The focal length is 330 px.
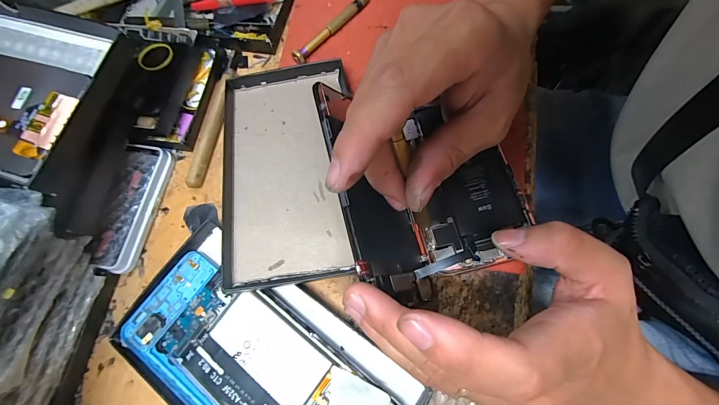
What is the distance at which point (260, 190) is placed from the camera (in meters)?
0.242

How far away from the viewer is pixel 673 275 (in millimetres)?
237

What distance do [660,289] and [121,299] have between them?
39.0cm

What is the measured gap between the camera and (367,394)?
192mm

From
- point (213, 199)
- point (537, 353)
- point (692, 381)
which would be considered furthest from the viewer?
point (213, 199)

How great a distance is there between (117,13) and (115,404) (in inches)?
13.35

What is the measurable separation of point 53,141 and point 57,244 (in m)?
0.060

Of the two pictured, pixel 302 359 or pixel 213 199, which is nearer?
pixel 302 359

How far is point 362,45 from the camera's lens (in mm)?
285

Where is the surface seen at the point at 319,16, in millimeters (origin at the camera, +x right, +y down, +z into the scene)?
(-36, -165, 297)

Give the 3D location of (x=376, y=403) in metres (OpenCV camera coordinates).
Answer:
(0.010, 0.115, 0.190)

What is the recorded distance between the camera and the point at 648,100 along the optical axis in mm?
288

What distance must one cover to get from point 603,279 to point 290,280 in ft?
0.552

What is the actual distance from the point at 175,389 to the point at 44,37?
246 millimetres

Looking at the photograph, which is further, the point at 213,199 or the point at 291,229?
the point at 213,199

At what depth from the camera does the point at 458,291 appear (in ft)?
0.729

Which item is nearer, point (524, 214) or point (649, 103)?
point (524, 214)

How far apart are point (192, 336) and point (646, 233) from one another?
332 millimetres

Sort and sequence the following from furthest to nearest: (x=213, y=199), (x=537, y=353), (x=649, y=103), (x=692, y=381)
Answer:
(x=649, y=103) > (x=213, y=199) > (x=692, y=381) > (x=537, y=353)

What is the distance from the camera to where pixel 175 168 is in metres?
0.271

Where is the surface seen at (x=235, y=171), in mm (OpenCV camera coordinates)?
(-93, -24, 250)

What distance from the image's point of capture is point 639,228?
255 mm

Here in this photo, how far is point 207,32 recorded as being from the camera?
0.301 m
